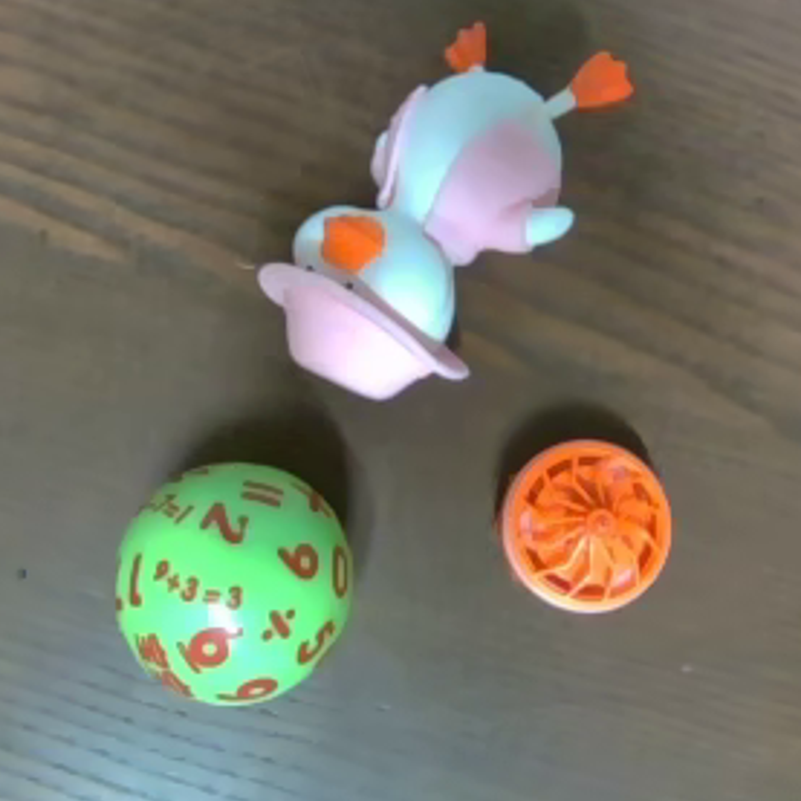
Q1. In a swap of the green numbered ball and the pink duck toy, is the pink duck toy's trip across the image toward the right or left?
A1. Left.

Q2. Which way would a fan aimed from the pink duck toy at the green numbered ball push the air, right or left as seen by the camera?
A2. Left.

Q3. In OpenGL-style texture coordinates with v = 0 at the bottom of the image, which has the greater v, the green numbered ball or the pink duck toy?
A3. The pink duck toy.

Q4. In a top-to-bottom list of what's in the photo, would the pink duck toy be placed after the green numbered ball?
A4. No.

